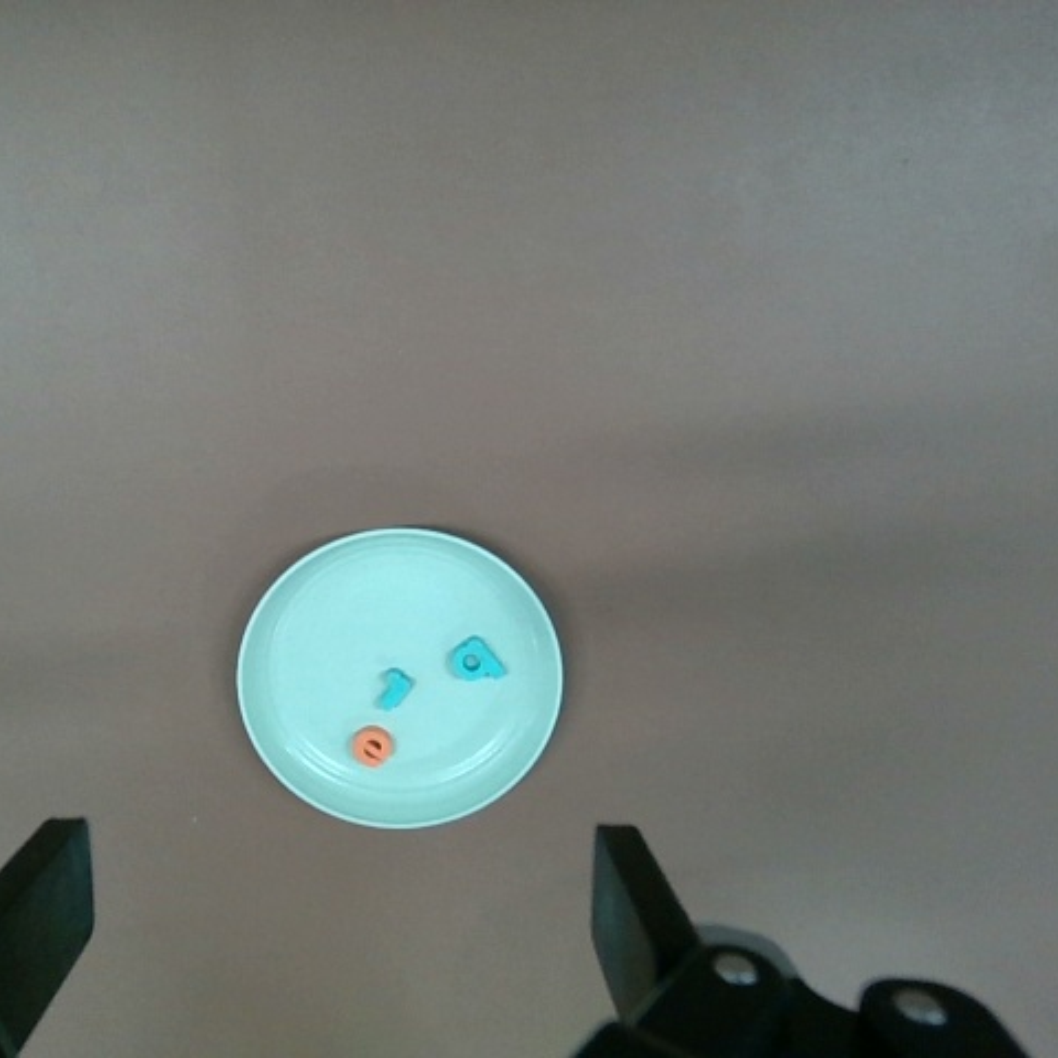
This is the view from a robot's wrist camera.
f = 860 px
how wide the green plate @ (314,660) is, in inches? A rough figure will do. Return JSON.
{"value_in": 8}
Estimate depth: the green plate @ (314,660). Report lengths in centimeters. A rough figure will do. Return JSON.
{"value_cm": 54}
